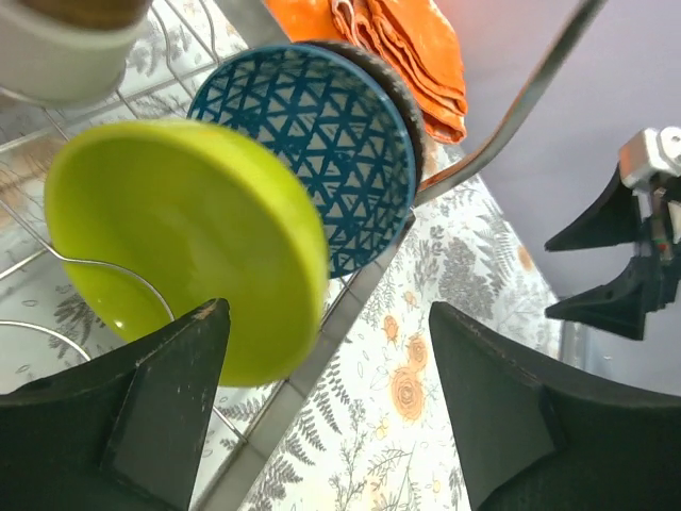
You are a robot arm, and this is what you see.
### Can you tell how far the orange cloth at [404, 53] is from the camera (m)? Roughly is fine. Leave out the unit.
0.41

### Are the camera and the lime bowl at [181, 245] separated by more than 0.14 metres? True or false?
true

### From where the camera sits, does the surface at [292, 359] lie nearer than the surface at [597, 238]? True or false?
true

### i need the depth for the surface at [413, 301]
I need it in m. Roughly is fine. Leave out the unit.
0.40

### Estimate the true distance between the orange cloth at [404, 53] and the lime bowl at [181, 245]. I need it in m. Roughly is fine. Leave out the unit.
0.33

